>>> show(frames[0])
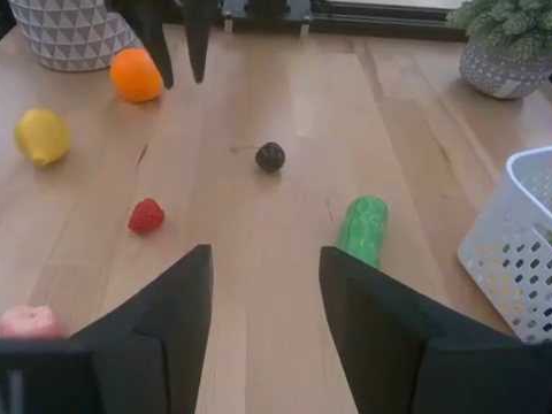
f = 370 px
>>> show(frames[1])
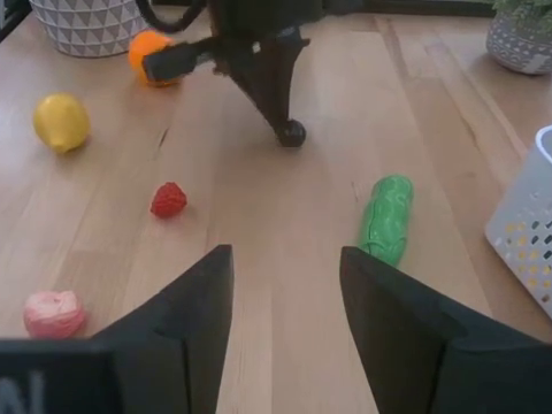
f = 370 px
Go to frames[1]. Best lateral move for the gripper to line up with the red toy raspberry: left.
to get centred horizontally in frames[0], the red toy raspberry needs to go right.
